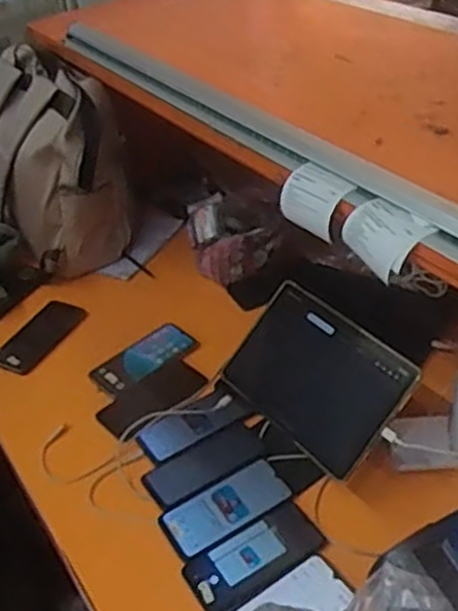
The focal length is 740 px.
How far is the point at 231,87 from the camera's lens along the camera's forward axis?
1.566 m

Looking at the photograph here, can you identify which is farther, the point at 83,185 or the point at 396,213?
the point at 83,185

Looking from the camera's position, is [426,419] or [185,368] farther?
[185,368]

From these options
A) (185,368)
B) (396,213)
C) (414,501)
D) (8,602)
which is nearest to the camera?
(396,213)

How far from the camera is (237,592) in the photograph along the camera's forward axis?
0.862 metres

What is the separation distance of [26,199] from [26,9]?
23.21 inches

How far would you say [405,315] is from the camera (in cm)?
122.1

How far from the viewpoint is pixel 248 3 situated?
1.553 m

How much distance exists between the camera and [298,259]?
4.267 feet

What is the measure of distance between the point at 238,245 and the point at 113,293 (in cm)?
24.8

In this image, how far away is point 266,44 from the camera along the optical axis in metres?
1.539

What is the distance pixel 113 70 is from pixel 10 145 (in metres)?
0.239

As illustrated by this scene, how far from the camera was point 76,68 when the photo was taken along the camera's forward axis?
4.117ft

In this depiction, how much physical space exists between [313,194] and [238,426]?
41.2 cm

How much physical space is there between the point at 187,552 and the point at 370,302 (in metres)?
0.555

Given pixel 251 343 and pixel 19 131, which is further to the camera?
pixel 19 131

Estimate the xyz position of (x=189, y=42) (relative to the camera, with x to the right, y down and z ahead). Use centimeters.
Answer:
(-8.3, -54.9, 151.4)

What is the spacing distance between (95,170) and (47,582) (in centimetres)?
111.5

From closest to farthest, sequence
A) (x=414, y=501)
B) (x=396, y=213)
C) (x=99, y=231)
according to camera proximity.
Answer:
(x=396, y=213)
(x=414, y=501)
(x=99, y=231)

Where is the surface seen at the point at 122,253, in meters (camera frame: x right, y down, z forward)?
(-0.204, -0.099, 1.404)

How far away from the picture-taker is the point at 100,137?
123.8cm

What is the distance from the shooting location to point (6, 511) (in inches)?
73.97

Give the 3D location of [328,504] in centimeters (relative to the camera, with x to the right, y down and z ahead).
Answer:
(12.6, 25.2, 94.1)
